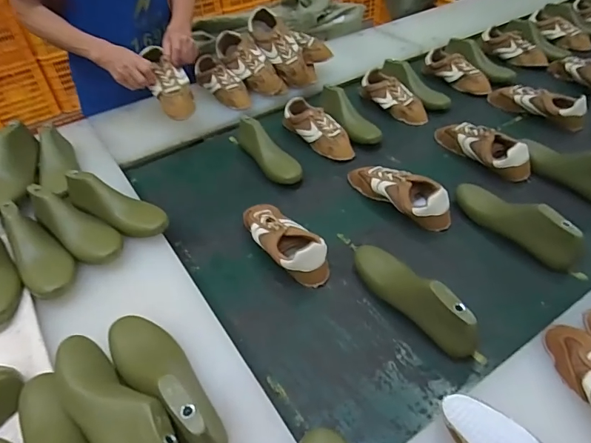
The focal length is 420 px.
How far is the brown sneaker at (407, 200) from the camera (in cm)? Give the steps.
Edges: (349, 172), (449, 226)
Real size parallel to the image plane ≈ 23.6 cm
Size in pixels = √((449 - 349)² + (226 - 172)²) = 114 px
Depth = focal length × real size / size in pixels = 420 × 23.6 / 114 = 86.9 cm
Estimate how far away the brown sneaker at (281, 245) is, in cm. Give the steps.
Edges: (247, 208), (328, 278)
Real size parallel to the image plane ≈ 20.3 cm
Size in pixels = √((328 - 247)² + (278 - 208)²) = 107 px
Depth = focal length × real size / size in pixels = 420 × 20.3 / 107 = 79.7 cm
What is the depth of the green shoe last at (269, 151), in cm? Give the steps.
Edges: (239, 121), (299, 182)
Real size parallel to the image plane ≈ 20.2 cm
Size in pixels = √((299 - 239)² + (182 - 121)²) = 86 px
Depth = focal length × real size / size in pixels = 420 × 20.2 / 86 = 98.7 cm
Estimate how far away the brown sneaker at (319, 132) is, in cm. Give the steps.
Edges: (286, 103), (354, 157)
Real size parallel to the image plane ≈ 22.0 cm
Size in pixels = √((354 - 286)² + (157 - 103)²) = 87 px
Depth = focal length × real size / size in pixels = 420 × 22.0 / 87 = 106.2 cm
